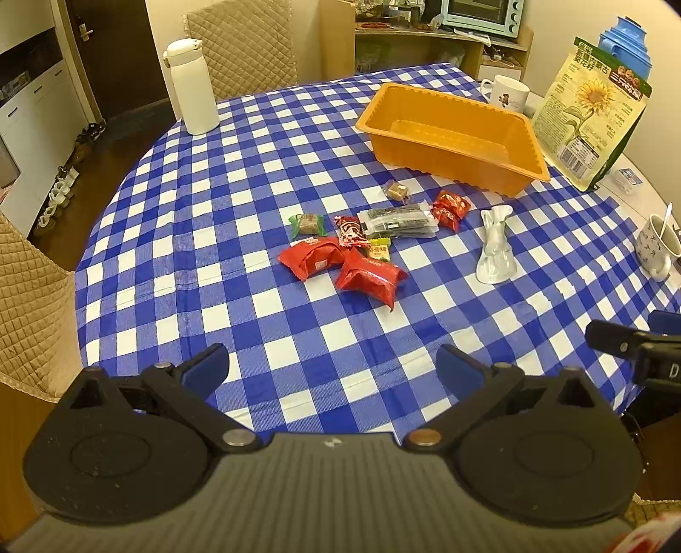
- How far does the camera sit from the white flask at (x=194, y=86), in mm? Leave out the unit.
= 454
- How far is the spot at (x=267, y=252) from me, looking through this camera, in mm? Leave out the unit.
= 352
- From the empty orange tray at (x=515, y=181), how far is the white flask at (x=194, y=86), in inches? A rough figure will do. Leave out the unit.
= 21
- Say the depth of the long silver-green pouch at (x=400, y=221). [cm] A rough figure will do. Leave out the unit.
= 35
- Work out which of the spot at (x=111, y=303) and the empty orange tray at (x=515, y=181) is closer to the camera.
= spot at (x=111, y=303)
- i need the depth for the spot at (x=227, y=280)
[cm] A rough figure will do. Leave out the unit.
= 33
